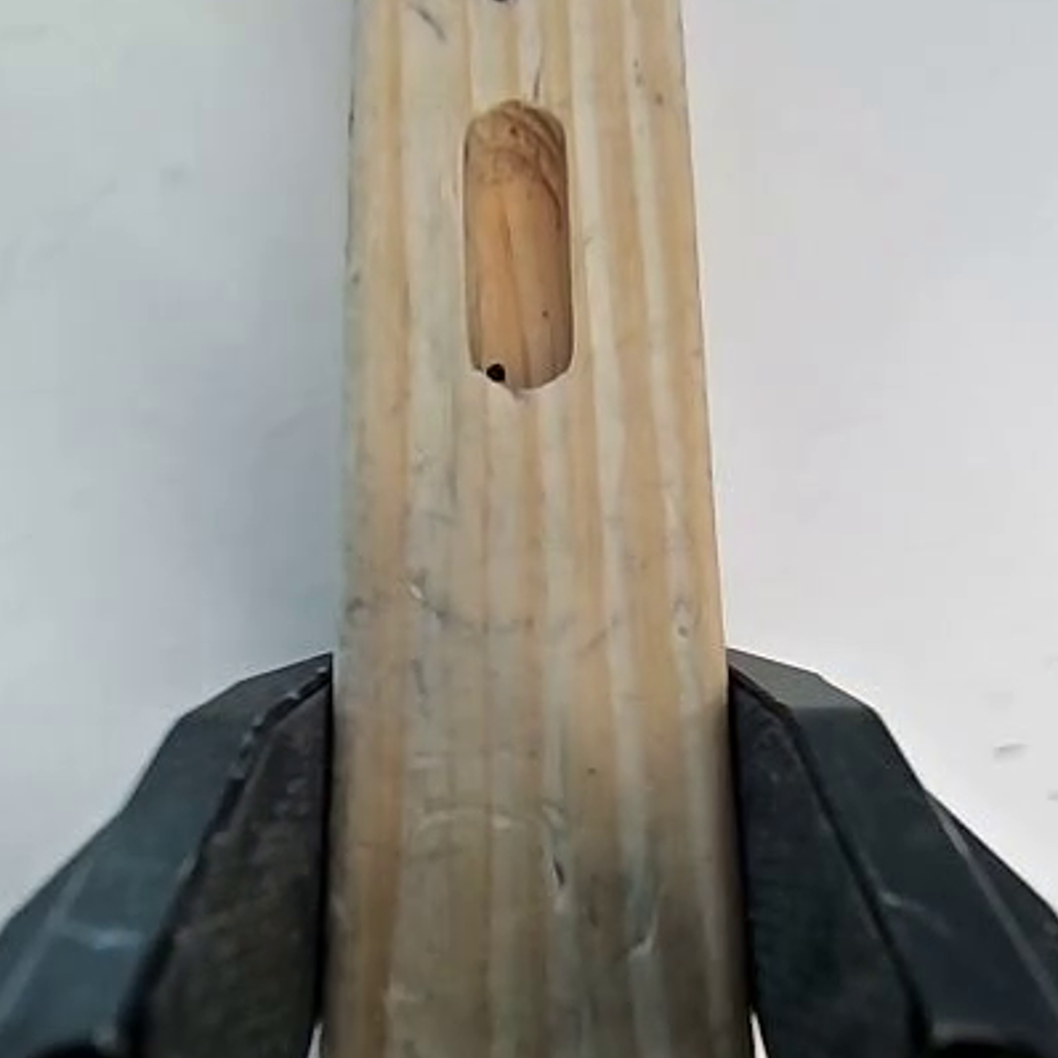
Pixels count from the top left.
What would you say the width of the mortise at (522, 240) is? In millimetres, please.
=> Approximately 12 millimetres
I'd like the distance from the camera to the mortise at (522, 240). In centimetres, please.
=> Approximately 9.5 centimetres
